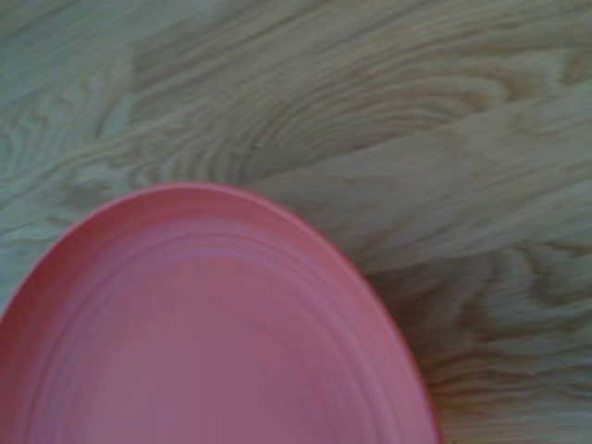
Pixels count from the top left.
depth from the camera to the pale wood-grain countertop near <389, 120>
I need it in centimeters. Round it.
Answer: 22
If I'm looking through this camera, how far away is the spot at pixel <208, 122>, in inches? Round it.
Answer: 10
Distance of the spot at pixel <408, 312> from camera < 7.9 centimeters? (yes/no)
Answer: no
